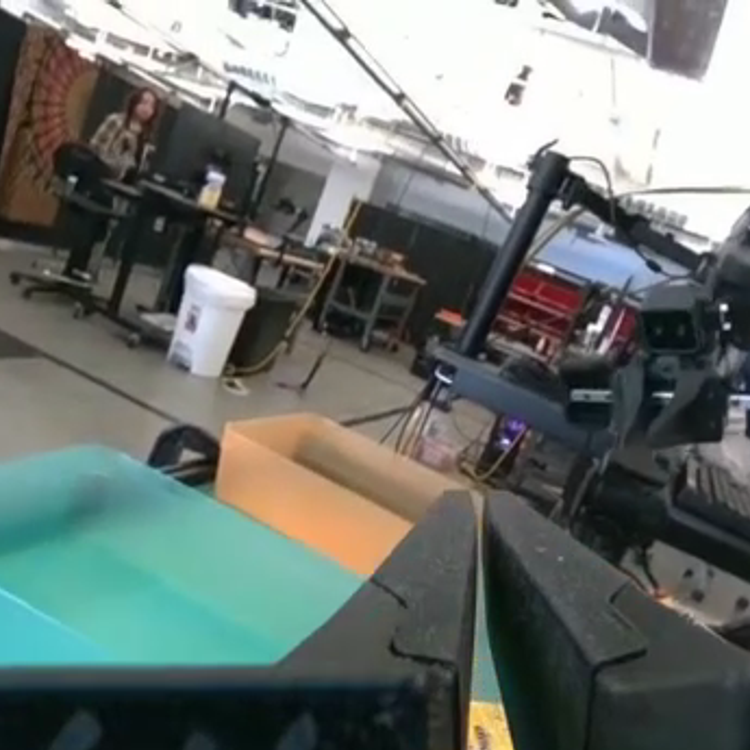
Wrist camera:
My fingers reach the teal bin at (40, 553) once I move 25 centimetres left, 19 centimetres down and 29 centimetres forward.
